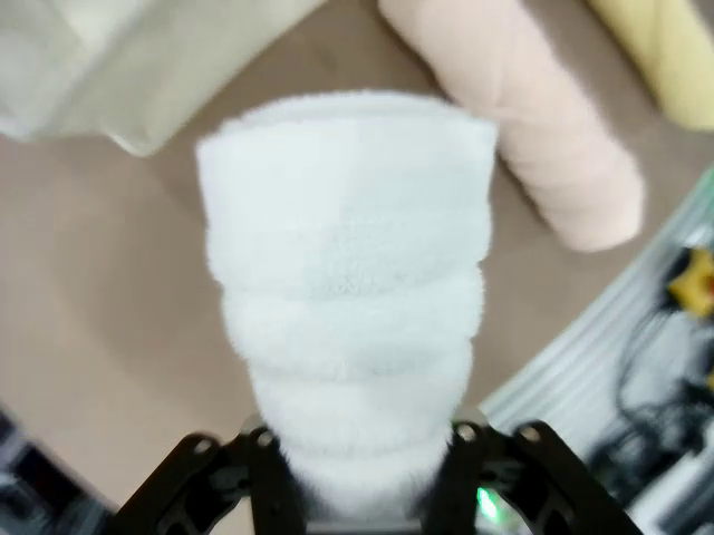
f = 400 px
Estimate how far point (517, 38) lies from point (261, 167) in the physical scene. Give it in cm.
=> approx. 19.7 cm
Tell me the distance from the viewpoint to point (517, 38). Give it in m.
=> approx. 0.189 m
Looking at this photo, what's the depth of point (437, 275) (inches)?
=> approx. 3.1 in
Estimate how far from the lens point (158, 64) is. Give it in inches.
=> approx. 6.2 in
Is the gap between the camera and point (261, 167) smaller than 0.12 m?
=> yes
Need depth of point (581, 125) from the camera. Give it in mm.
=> approx. 206 mm
